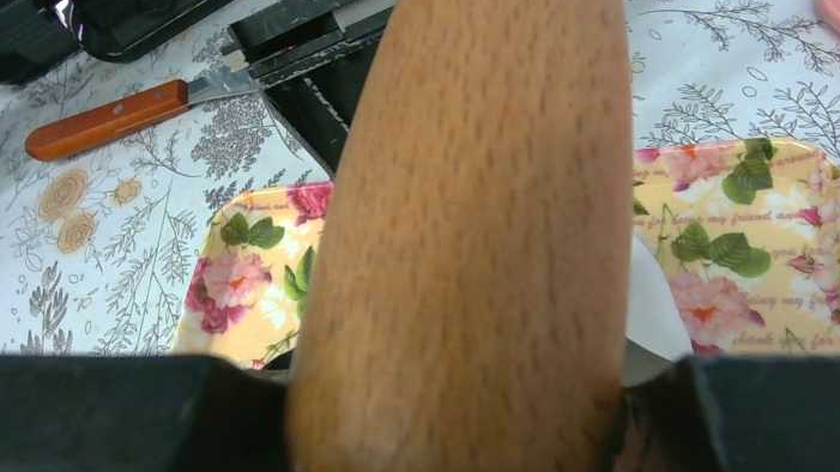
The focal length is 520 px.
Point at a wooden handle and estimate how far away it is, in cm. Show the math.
Position in the image: (94, 127)
Edges: (27, 151), (187, 95)
Size in pixels = sqrt((187 - 27)**2 + (151 - 95)**2) = 170 px
Physical size ~ 11.4 cm
Distance from the camera = focal length * physical size / size in pixels = 520 * 11.4 / 170 = 34.9 cm
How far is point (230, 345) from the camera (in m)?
0.25
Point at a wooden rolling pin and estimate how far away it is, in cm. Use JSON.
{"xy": [457, 385], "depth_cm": 4.3}
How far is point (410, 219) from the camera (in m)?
0.05
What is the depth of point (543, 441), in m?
0.04
